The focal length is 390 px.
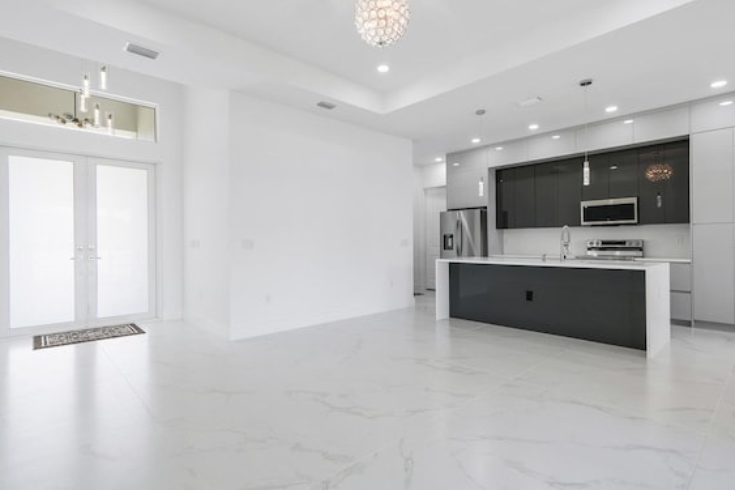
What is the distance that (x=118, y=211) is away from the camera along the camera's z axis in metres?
5.59

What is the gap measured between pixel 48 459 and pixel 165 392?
0.94 metres

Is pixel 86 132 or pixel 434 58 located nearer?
pixel 434 58

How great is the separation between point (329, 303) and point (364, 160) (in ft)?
7.57

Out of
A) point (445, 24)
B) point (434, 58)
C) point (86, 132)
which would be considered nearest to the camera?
point (445, 24)

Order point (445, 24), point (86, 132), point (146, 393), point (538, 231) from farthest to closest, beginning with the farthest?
point (538, 231) → point (86, 132) → point (445, 24) → point (146, 393)

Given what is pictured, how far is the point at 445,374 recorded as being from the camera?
333cm

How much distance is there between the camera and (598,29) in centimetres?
339

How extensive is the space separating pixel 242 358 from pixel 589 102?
5.12 meters

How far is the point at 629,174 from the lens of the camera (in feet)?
19.0

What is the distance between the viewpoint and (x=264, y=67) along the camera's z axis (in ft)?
13.6

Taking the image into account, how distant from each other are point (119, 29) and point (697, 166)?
21.4ft

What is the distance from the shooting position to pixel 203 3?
3306mm

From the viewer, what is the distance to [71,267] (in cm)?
517

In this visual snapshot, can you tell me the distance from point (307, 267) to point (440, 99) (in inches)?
109

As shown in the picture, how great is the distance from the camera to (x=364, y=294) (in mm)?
6136

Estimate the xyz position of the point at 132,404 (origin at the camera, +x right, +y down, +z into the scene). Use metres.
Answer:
(-1.67, 1.13, 2.75)

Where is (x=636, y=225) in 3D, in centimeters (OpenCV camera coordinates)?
(396, -29, 584)

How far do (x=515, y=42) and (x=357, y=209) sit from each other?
3.05m

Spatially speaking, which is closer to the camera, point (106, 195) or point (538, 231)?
point (106, 195)

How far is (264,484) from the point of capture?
1823mm

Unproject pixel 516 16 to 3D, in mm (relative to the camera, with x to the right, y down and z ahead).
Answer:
(1342, -2065, 3568)

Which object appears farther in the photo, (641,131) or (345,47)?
(641,131)
